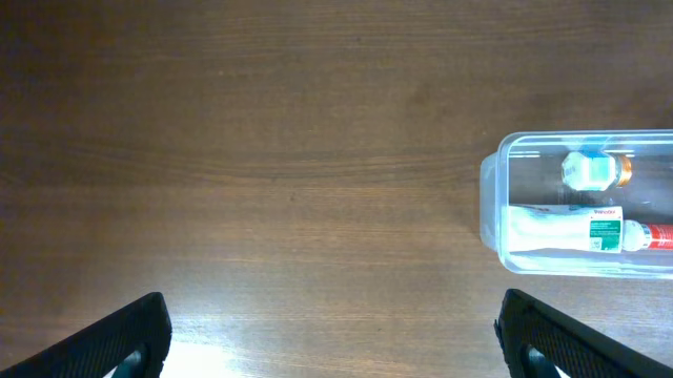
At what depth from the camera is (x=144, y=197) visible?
0.463 metres

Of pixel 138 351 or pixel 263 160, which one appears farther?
pixel 263 160

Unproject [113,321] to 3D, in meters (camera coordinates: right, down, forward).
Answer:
(-0.049, 0.029, 0.074)

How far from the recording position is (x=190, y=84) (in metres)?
0.461

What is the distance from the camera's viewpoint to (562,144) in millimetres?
343

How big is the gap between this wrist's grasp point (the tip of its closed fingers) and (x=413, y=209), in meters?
0.343

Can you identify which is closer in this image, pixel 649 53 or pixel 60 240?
pixel 649 53

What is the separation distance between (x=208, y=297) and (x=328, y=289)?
0.526ft

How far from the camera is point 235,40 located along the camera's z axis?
45.7cm

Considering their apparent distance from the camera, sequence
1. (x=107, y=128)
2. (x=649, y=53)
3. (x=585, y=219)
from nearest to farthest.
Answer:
(x=585, y=219)
(x=649, y=53)
(x=107, y=128)

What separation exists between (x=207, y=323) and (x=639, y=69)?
622 millimetres

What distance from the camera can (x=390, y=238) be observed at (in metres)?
0.427

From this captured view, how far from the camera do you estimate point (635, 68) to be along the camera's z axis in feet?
1.321

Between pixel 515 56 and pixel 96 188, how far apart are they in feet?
1.910

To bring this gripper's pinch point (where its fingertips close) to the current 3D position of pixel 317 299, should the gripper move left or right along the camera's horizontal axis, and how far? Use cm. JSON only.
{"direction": "left", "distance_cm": 2.6}

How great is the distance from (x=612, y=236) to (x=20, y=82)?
79.7 cm

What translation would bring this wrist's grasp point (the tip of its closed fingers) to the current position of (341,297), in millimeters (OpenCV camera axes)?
(5, 103, 335)

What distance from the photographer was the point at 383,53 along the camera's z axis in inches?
17.12

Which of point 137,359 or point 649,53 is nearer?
point 137,359

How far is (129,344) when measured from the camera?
3.03 inches

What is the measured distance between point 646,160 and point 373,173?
0.319 metres

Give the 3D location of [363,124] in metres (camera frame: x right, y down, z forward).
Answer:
(0.032, -0.083, 0.435)

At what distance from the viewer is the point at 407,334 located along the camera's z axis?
0.421 m

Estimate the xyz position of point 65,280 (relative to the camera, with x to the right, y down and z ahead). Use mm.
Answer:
(-381, 127, 472)

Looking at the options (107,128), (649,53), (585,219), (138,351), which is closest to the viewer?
(138,351)

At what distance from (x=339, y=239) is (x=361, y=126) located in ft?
0.481

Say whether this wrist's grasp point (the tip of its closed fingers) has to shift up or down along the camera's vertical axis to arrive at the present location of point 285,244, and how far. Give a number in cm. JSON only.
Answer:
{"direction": "down", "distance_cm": 3.6}
